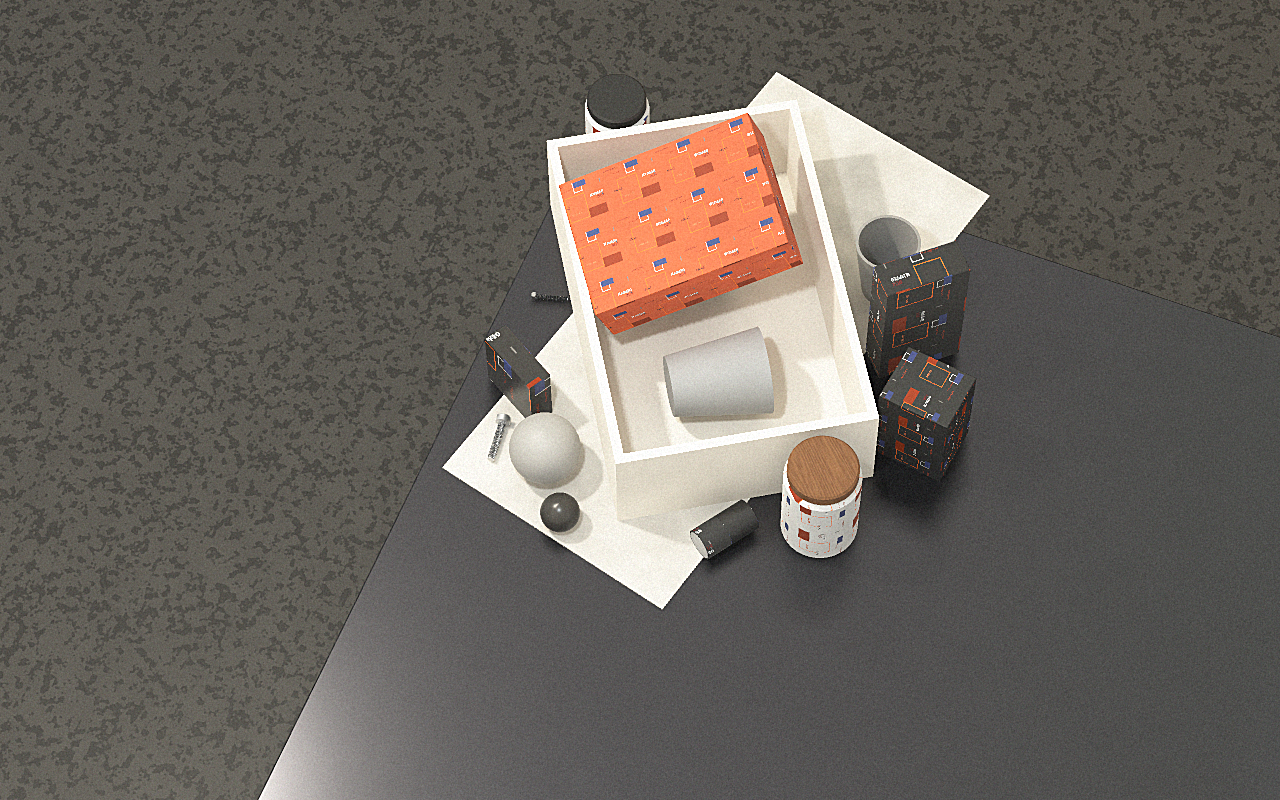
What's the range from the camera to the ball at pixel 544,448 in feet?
11.0 ft
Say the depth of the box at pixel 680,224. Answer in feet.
11.0 ft
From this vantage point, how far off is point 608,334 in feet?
11.4 ft
